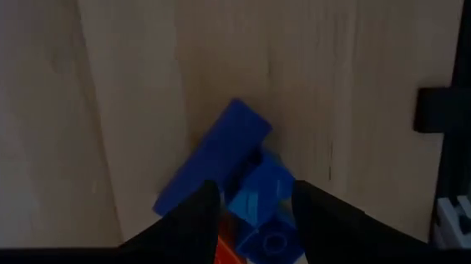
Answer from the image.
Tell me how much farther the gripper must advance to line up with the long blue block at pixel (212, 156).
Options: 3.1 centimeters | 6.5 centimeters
3.1 centimeters
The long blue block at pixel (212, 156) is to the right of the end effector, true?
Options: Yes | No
No
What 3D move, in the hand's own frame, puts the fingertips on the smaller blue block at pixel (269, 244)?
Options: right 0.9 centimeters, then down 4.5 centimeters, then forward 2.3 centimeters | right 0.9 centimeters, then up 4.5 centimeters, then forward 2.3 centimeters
right 0.9 centimeters, then down 4.5 centimeters, then forward 2.3 centimeters
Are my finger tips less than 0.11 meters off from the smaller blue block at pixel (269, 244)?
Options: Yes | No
Yes
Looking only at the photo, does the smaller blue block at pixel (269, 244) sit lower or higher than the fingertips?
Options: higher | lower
lower
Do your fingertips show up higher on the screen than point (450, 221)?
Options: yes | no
yes
